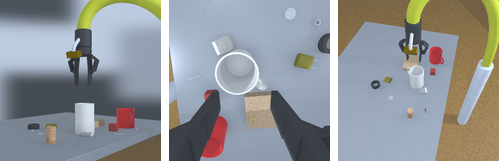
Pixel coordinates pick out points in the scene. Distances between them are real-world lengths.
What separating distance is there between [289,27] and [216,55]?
0.194 metres

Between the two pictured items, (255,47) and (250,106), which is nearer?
(255,47)

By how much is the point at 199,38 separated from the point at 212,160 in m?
0.423

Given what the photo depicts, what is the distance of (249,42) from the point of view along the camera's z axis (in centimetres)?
26.7

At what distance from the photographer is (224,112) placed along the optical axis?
1.080 feet

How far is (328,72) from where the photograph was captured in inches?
11.95

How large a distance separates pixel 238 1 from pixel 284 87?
0.248m

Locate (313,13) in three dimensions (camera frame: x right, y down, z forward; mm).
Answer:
(149, -156, 254)

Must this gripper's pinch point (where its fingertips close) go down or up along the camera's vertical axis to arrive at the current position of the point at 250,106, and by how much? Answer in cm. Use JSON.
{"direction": "down", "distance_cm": 5.1}

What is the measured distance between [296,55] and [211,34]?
8.73 inches

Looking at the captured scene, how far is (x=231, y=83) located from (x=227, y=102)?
0.117 m

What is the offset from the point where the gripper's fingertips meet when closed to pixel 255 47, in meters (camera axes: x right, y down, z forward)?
(0.019, -0.105, 0.157)

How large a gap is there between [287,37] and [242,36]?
0.110 meters

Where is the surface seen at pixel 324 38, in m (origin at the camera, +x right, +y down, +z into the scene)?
(0.177, -0.100, 0.259)

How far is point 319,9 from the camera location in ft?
0.827

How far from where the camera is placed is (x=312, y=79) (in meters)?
0.308

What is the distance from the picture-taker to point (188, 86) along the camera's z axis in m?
0.296

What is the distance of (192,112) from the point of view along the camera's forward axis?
32.4cm

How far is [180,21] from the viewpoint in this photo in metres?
0.244

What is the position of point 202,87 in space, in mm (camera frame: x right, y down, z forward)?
(-134, 19, 298)

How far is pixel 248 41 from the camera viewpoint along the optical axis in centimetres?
26.6
